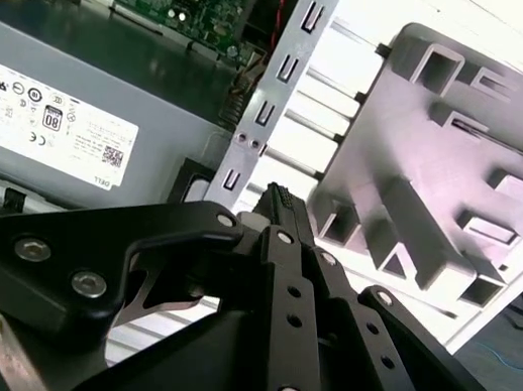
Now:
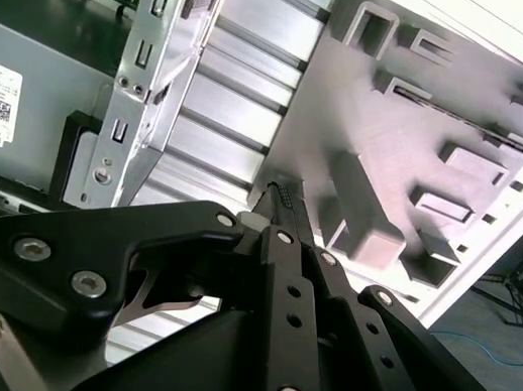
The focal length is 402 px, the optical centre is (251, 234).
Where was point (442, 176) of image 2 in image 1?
[490, 201]
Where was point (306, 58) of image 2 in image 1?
[366, 91]
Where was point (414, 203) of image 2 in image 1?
[462, 226]
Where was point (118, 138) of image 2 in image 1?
[229, 186]
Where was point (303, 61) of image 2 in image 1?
[362, 94]
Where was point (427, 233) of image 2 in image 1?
[471, 254]
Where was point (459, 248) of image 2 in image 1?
[501, 267]
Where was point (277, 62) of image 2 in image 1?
[338, 95]
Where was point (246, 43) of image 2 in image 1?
[309, 76]
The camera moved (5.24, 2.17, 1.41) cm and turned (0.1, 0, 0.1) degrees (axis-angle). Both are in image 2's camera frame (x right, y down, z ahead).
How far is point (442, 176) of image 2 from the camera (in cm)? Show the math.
Same point in image 1: (490, 201)
Lens distortion: small
Without the rotation = (490, 201) rotated by (-0.1, 0, -0.1) degrees = (490, 201)
Parallax in x = 490 - 442 = 48 px
Pixels from centre = 490 - 251 = 239 px
Depth = (focal length · move right - pixels from centre · move ahead) / parallax = (402 · 5.24 - 239 · 1.41) / 48 = (2106.48 - 336.99) / 48 = 1769.49 / 48 = 36.9 cm
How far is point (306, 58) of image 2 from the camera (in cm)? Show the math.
Same point in image 1: (366, 91)
Lens distortion: small
Without the rotation = (366, 91) rotated by (-0.1, 0, -0.1) degrees = (366, 92)
Parallax in x = 366 - 306 = 60 px
Pixels from centre = 366 - 251 = 115 px
Depth = (focal length · move right - pixels from centre · move ahead) / parallax = (402 · 5.24 - 115 · 1.41) / 60 = (2106.48 - 162.15) / 60 = 1944.33 / 60 = 32.4 cm
